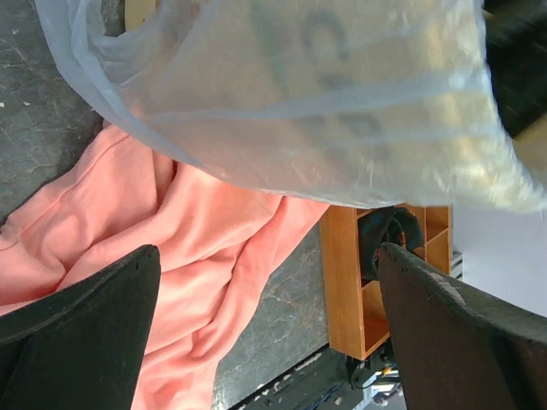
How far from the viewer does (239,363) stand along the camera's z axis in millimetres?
401

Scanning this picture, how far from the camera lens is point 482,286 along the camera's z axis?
805 mm

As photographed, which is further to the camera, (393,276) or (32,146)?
(32,146)

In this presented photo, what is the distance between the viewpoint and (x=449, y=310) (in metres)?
0.089

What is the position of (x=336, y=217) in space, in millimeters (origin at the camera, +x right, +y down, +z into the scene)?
(69, 13, 454)

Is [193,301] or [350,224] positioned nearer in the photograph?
[193,301]

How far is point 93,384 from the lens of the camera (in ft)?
0.305

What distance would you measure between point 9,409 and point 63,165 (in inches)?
9.26

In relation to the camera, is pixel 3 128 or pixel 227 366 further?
pixel 227 366

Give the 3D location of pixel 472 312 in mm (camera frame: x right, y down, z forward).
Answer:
(41, 22, 84)

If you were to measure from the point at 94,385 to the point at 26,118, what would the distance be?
0.708 feet

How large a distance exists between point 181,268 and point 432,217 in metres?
0.445

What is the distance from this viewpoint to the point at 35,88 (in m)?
0.253

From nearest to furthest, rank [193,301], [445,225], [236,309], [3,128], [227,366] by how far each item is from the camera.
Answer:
[3,128], [193,301], [236,309], [227,366], [445,225]

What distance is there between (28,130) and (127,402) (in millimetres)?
205

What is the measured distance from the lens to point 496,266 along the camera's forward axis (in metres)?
0.778

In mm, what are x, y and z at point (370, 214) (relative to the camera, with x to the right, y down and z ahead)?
(107, 10, 453)

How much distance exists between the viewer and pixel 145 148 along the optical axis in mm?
271

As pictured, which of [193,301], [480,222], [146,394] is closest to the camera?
[146,394]

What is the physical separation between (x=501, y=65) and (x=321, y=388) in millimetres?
454

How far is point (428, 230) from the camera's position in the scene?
2.032 feet

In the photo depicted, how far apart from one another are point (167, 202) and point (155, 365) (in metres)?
0.117

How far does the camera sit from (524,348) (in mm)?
63
